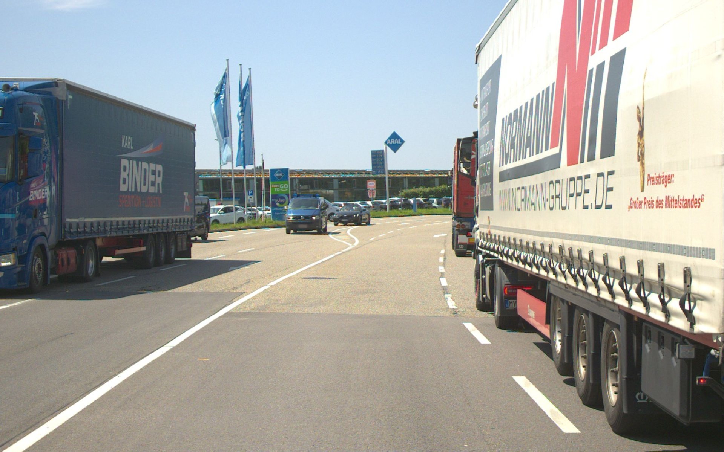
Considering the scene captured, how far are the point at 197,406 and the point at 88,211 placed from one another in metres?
16.2

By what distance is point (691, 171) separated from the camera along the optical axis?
6396 mm

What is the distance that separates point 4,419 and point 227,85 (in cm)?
6915

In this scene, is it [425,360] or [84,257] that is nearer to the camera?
[425,360]

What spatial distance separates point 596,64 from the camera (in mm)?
9129

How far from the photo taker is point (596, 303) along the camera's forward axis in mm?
9638

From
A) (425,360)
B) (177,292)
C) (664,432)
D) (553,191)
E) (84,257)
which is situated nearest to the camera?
(664,432)

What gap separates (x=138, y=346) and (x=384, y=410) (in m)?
5.37

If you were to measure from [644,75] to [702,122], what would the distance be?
130 centimetres

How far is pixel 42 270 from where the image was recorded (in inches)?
905

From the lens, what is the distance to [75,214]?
82.0 ft

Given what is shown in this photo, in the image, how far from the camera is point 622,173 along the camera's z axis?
8.13m

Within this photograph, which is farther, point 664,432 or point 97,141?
point 97,141

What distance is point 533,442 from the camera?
28.6 ft

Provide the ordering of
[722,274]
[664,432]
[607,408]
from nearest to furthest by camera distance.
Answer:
[722,274]
[664,432]
[607,408]

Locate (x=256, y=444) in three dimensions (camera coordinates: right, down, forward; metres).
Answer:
(-0.67, 1.45, 8.46)

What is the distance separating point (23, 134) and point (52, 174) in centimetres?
87

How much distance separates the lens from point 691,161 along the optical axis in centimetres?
641

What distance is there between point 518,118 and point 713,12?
28.1 feet

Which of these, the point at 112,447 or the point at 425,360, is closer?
the point at 112,447

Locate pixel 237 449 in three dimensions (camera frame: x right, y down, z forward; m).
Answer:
(-0.79, 1.48, 8.42)

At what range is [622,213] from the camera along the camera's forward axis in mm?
8210

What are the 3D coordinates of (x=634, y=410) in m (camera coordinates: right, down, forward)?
(1.79, 1.22, 8.42)
